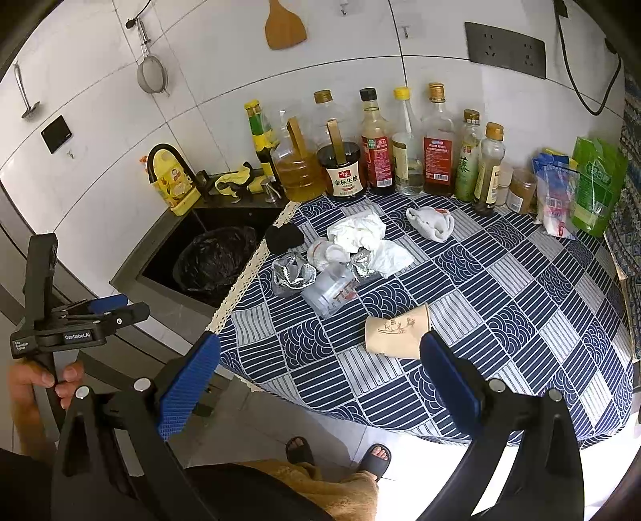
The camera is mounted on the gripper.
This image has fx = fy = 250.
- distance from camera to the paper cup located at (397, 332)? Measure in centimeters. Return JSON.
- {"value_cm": 28.1}
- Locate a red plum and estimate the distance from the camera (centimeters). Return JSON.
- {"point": null, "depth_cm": null}
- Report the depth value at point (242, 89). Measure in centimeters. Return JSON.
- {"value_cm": 47.1}
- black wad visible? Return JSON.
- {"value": true}
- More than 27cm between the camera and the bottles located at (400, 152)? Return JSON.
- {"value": true}
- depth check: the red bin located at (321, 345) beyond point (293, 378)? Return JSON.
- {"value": null}
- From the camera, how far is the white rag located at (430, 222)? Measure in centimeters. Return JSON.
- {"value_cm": 38.1}
